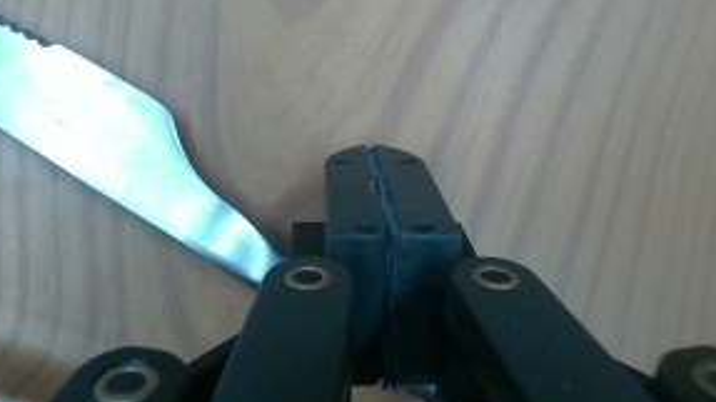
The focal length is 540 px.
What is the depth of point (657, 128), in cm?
11.4
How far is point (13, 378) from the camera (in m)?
0.101
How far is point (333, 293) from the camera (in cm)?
7.2
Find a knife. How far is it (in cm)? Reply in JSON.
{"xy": [58, 103], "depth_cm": 10.8}
